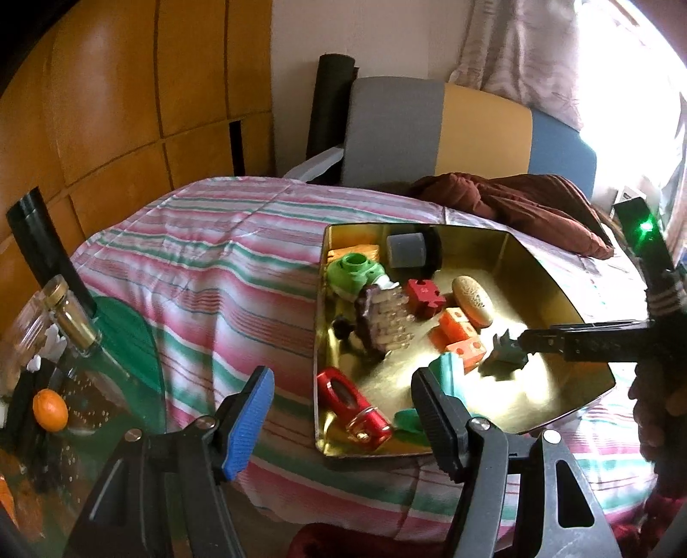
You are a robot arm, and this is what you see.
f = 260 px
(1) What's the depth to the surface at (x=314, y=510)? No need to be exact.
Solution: 6 inches
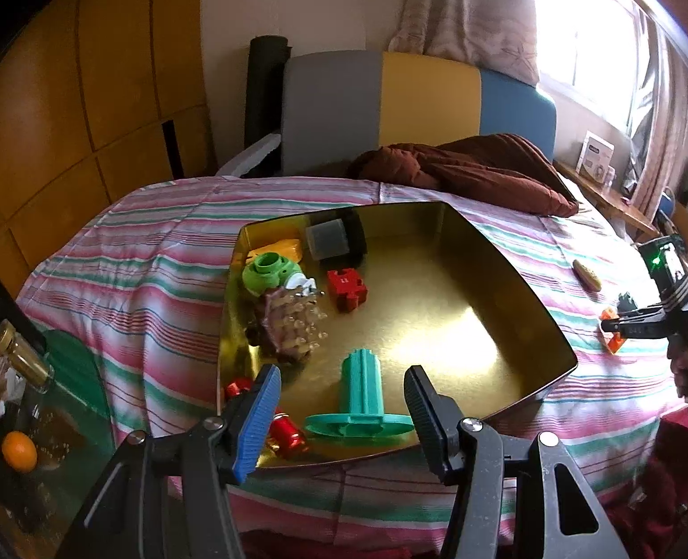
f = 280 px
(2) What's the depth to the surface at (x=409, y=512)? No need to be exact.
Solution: 5 inches
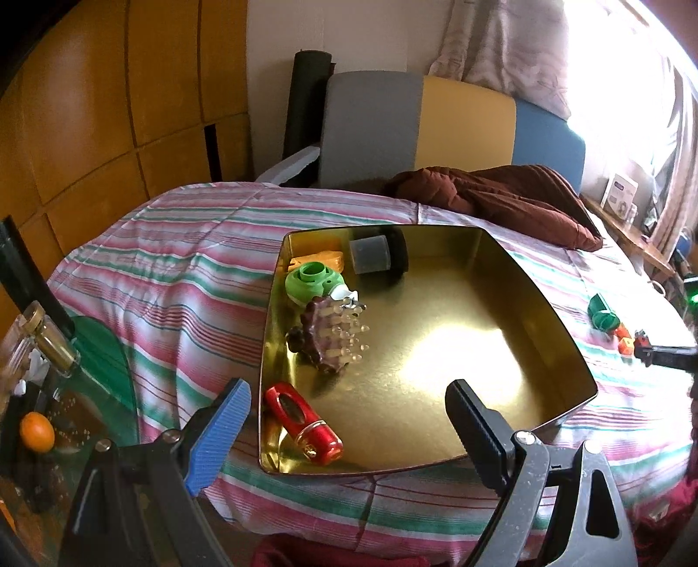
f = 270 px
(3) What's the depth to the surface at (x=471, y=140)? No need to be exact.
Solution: 31 inches
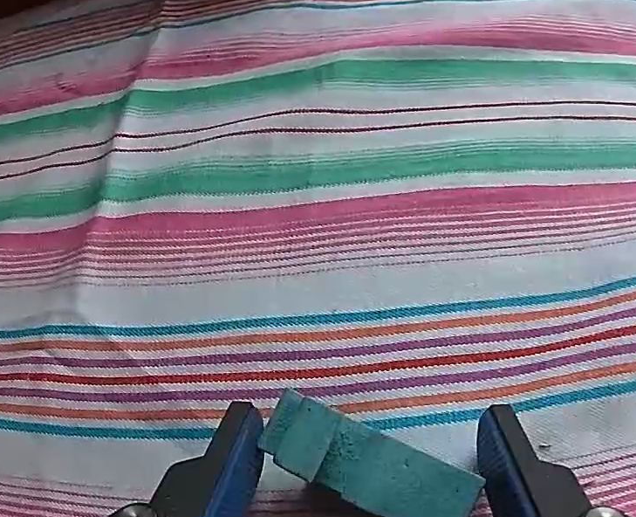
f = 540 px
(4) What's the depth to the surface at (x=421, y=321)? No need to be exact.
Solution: 6 inches
